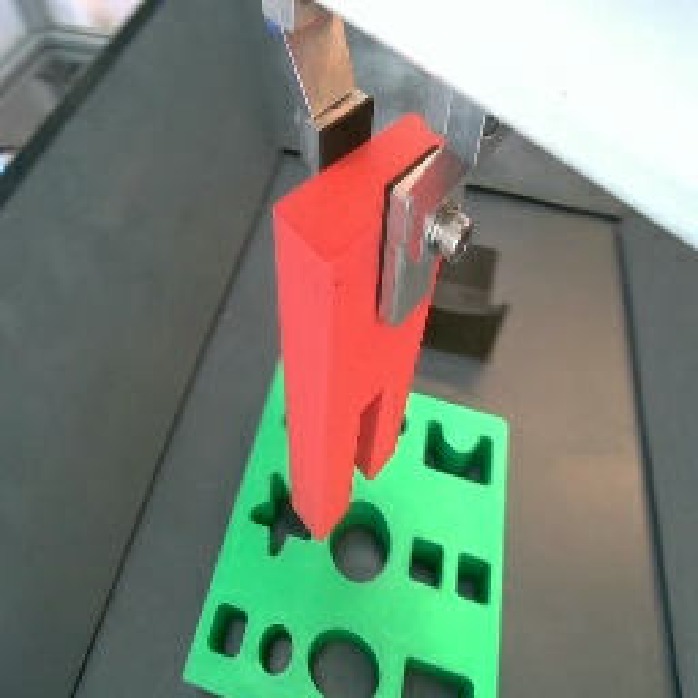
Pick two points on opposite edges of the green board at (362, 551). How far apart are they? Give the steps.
True size ≈ 23.2 cm
Endpoints: (227, 530), (502, 573)
Size in the image = √((502 - 227)² + (573 - 530)²) = 278 px
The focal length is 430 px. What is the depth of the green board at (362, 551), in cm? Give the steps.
Distance = focal length × true size / size in the image = 430 × 23.2 / 278 = 35.9 cm
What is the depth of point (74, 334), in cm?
40.0
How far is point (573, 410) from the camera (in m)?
0.472
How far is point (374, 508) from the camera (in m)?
0.379
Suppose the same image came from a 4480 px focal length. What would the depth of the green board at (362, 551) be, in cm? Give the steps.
Distance = focal length × true size / size in the image = 4480 × 23.2 / 278 = 373.9 cm
